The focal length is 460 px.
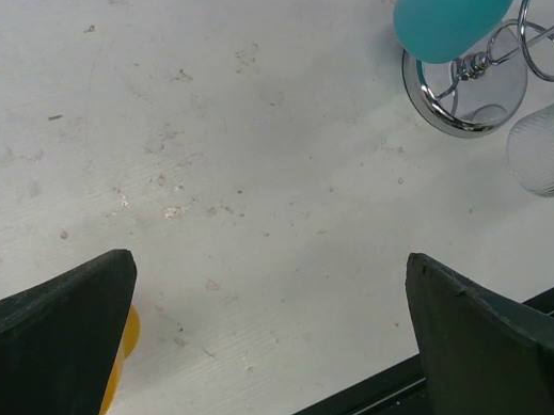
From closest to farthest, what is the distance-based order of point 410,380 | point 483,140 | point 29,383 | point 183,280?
point 29,383 → point 183,280 → point 410,380 → point 483,140

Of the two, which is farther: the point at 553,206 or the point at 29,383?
the point at 553,206

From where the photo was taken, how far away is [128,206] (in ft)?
1.428

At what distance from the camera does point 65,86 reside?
433 millimetres

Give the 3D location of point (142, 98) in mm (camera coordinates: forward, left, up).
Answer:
(446, 129, 105)

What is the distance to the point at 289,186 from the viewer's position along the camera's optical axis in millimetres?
468

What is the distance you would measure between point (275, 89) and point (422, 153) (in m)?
0.173

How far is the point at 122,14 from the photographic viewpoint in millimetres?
449

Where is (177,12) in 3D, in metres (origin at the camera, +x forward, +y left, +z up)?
(0.460, 0.099, 0.194)

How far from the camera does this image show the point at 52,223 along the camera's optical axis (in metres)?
0.421

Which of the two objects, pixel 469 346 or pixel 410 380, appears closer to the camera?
pixel 469 346

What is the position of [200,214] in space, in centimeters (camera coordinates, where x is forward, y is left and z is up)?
(44.7, 7.4, -0.7)

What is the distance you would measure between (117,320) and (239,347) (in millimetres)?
324

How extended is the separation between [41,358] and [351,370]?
1.352 ft

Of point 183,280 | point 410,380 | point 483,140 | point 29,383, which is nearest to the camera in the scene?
point 29,383

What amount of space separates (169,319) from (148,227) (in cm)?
8.8

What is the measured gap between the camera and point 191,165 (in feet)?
1.476

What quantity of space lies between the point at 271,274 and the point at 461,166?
0.243m

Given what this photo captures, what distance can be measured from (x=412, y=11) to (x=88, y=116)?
30.8cm

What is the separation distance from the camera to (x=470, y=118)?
1.638 feet

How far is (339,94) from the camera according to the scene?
0.487 metres

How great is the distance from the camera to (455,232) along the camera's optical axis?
1.639 ft

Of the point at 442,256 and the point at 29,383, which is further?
the point at 442,256
